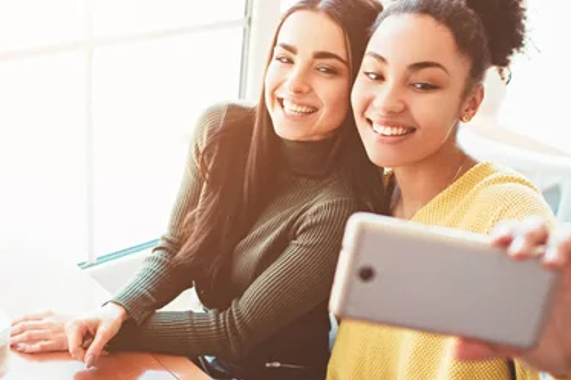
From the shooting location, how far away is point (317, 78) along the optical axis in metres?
1.22

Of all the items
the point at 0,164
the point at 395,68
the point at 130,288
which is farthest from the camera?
the point at 0,164

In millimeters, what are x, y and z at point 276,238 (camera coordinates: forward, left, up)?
(1262, 15, -78)

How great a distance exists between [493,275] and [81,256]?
56.3 inches

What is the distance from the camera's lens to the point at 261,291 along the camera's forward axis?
1.21 meters

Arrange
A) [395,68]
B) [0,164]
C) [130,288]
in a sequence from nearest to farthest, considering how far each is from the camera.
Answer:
1. [395,68]
2. [130,288]
3. [0,164]

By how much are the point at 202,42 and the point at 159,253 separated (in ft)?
2.20

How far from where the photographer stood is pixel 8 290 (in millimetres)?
1255

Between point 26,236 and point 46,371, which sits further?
point 26,236

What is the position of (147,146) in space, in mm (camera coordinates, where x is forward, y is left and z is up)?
(1961, 341, 108)

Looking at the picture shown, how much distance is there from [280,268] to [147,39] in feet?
2.55

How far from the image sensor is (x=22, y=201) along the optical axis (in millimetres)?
1813

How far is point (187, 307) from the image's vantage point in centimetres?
209

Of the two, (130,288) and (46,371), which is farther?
(130,288)

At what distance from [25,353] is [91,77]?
2.47ft

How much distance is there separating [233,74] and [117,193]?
0.41 m

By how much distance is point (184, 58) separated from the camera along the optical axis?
1877 mm

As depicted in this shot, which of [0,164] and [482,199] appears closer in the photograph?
[482,199]

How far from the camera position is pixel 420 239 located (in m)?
0.60

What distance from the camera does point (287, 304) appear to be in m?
1.20

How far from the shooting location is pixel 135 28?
174 centimetres

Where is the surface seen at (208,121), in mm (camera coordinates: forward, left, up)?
(1402, 135, 120)

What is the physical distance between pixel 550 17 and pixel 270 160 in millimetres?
1952
